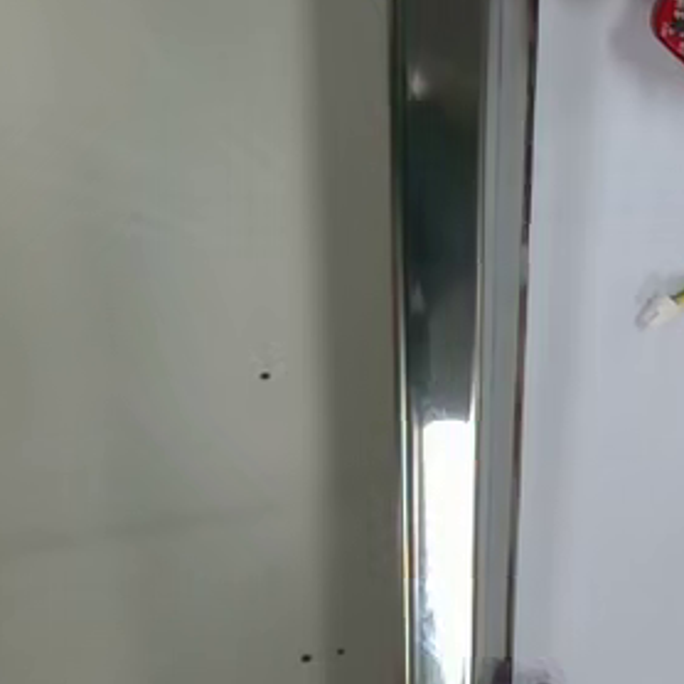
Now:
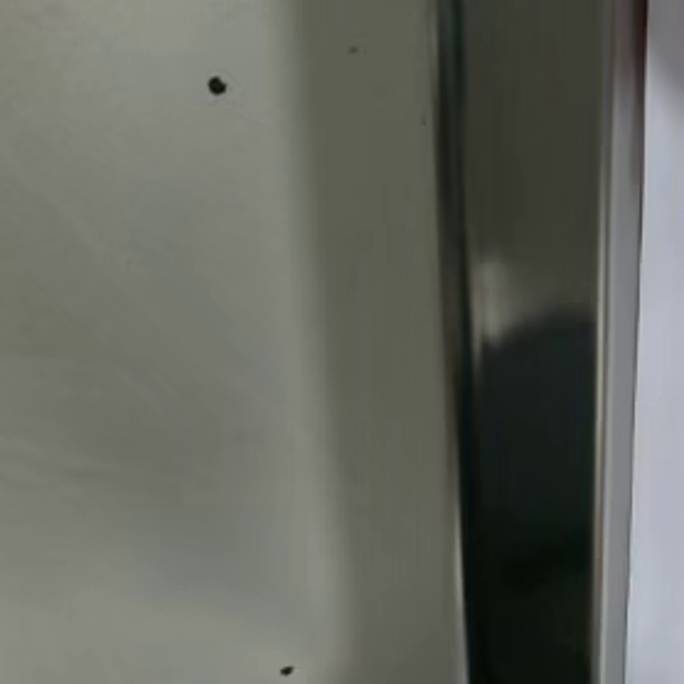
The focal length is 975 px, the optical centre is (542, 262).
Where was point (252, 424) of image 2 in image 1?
[272, 185]
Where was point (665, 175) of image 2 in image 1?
[550, 36]
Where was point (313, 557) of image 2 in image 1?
[307, 286]
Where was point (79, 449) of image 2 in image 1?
[160, 192]
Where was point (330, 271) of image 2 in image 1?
[328, 83]
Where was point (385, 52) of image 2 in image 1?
out of view
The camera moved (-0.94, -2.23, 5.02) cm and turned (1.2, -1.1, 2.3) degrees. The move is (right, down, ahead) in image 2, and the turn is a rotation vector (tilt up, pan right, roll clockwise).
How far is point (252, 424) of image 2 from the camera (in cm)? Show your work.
Same point in image 1: (272, 185)
Lens distortion: small
Corrected for the turn = (272, 185) rotated by (-1.2, 1.1, -2.3) degrees = (290, 216)
Disparity in y = 216 - 424 = -208 px
Pixels from centre = 216 - 262 = -46 px
Depth = (focal length * move down - pixels from centre * move ahead) / disparity = (975 * (-2.23) - (-46) * 5.02) / (-208) = (-2174.25 - (-230.92)) / (-208) = -1943.33 / (-208) = 9.3 cm
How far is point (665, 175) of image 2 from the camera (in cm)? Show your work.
Same point in image 1: (550, 36)
Lens distortion: small
Corrected for the turn = (550, 36) rotated by (-1.2, 1.1, -2.3) degrees = (560, 57)
Disparity in y = 57 - 175 = -118 px
Pixels from centre = 57 - 262 = -205 px
Depth = (focal length * move down - pixels from centre * move ahead) / disparity = (975 * (-2.23) - (-205) * 5.02) / (-118) = (-2174.25 - (-1029.1)) / (-118) = -1145.15 / (-118) = 9.7 cm
